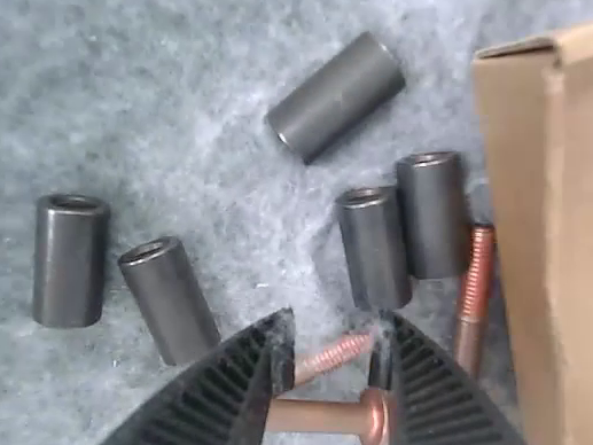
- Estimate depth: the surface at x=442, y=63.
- 14 centimeters
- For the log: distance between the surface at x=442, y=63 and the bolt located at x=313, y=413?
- 11 centimeters
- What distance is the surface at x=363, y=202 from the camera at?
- 14 centimeters
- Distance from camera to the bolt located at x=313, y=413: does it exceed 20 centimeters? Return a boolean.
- false
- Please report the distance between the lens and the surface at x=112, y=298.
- 16 centimeters
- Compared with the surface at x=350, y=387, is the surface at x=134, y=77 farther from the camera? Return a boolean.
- false
